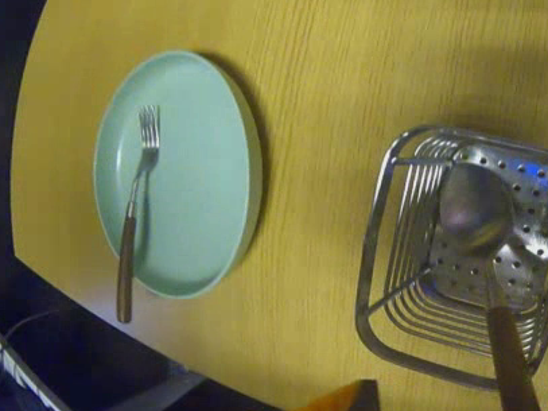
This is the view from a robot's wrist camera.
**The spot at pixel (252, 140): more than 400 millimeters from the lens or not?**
no

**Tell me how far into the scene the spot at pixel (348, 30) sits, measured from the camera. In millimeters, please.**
That's 265 millimeters.

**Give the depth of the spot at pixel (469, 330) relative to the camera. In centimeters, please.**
Roughly 22.6 centimeters.

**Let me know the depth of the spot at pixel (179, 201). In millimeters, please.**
360 millimeters.

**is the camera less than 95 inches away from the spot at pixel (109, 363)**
yes

